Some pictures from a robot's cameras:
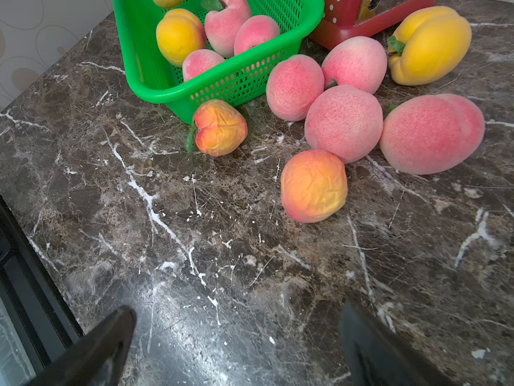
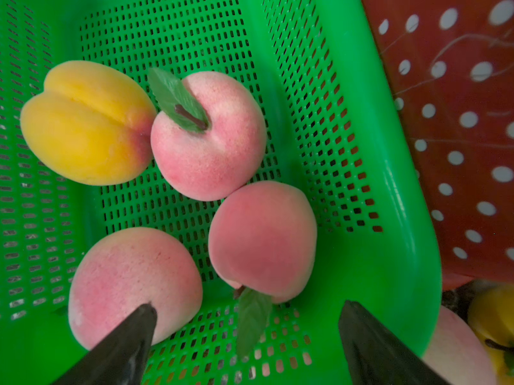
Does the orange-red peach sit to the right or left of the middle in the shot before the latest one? right
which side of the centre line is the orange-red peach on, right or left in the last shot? left
